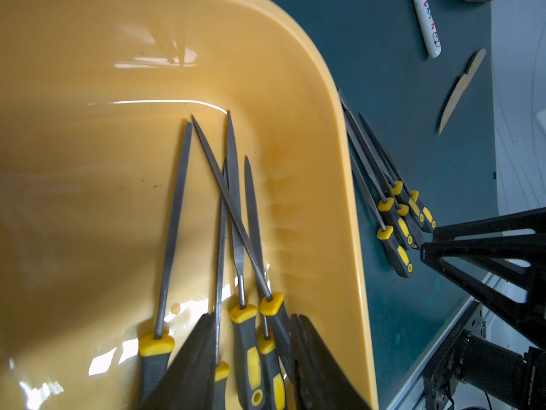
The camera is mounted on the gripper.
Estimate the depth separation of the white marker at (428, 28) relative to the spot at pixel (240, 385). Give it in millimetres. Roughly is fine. 133
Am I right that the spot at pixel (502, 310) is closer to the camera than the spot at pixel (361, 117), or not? yes
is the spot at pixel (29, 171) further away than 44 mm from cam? yes
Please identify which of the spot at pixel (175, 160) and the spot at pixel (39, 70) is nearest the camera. spot at pixel (39, 70)
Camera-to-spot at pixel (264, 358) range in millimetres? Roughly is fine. 145
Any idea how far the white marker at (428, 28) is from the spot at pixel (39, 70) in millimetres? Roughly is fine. 362
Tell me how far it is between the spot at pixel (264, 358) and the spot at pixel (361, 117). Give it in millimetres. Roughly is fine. 203
